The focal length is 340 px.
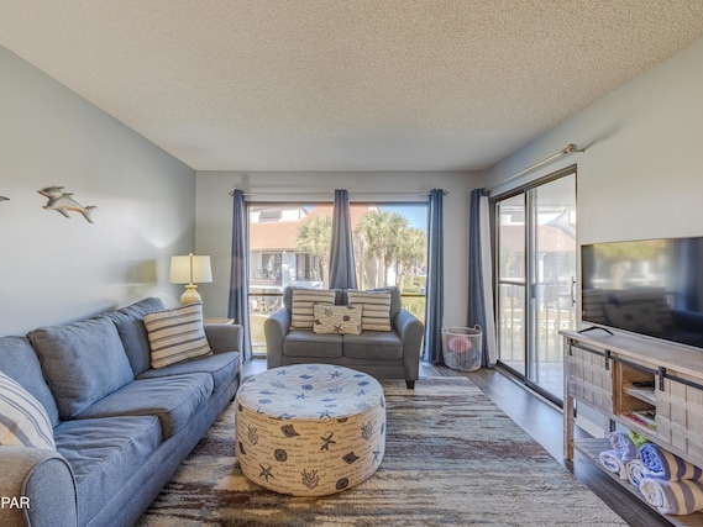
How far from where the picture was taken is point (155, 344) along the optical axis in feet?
8.14

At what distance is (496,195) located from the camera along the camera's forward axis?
4.13m

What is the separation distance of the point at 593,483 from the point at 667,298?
1126mm

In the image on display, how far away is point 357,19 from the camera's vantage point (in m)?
1.62

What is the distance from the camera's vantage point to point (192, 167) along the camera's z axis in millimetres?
4196

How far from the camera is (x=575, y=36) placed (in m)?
1.80

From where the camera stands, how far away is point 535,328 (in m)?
3.45

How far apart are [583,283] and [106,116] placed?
3.81m

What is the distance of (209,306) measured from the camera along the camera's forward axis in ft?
14.3

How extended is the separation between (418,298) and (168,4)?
3.93 m

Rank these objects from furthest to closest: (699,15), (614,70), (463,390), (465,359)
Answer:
(465,359), (463,390), (614,70), (699,15)

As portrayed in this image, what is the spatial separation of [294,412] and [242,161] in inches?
120

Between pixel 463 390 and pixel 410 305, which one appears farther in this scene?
pixel 410 305

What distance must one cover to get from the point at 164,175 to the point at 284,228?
1.54 m

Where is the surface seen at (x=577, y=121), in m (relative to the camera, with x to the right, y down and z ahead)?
(1.78, -1.12, 2.74)

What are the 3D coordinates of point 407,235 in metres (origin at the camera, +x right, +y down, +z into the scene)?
(0.73, -0.38, 4.56)

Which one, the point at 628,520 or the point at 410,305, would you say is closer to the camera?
the point at 628,520

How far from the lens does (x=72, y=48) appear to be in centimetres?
180

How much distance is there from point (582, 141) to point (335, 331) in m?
2.69

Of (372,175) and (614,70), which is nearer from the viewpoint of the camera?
(614,70)

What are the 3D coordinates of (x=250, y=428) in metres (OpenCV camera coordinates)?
(-0.57, 0.93, 1.87)

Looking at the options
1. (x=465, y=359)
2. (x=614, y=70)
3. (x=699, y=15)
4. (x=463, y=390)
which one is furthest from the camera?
(x=465, y=359)

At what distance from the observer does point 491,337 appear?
4120 mm
